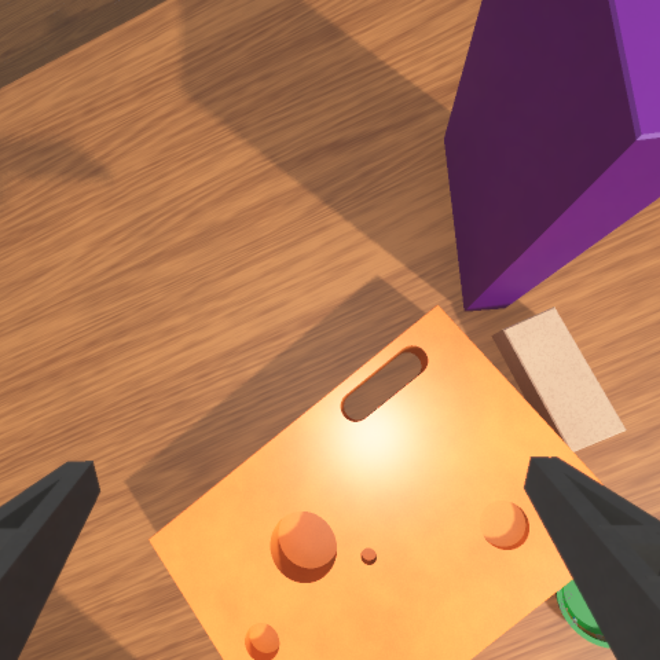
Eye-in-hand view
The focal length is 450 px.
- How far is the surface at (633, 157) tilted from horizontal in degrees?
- About 90°.
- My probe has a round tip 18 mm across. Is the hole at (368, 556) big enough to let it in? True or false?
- False.
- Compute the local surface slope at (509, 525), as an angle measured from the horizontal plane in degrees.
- About 0°.
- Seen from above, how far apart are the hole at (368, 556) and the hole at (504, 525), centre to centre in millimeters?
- About 73 mm.
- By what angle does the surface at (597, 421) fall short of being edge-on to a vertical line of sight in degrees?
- About 90°.
